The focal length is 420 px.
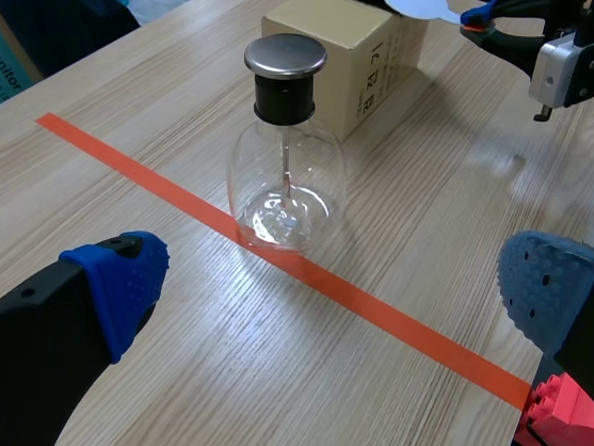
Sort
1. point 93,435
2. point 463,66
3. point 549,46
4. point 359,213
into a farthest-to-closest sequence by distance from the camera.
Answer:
point 463,66 → point 359,213 → point 549,46 → point 93,435

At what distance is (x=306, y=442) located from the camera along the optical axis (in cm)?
25.7

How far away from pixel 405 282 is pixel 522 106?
275mm

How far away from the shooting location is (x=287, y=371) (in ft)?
0.94

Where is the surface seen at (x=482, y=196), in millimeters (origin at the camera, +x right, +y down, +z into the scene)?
(169, -24, 380)

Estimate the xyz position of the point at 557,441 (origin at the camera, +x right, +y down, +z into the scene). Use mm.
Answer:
(159, 134, 249)

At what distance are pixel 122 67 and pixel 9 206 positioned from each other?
0.751 feet

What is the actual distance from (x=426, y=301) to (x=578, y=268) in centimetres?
24.3

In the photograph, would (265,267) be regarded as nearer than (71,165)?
Yes

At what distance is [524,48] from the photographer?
1.168 ft

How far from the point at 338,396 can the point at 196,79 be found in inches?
15.44

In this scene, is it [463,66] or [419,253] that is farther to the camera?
[463,66]

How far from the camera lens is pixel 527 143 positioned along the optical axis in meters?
0.42

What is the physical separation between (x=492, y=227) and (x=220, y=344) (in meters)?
0.24

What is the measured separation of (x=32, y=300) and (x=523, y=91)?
21.05 inches

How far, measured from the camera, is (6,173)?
40.9cm

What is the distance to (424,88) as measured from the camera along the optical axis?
485 mm

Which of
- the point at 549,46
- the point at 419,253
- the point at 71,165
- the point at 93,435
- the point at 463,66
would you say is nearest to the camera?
the point at 93,435

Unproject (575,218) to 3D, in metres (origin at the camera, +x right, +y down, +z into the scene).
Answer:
(0.245, -0.004, 0.363)

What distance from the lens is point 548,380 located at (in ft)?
0.87

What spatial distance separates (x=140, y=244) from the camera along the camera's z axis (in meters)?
0.10

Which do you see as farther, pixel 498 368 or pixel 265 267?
pixel 265 267

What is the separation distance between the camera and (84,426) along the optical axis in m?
0.27
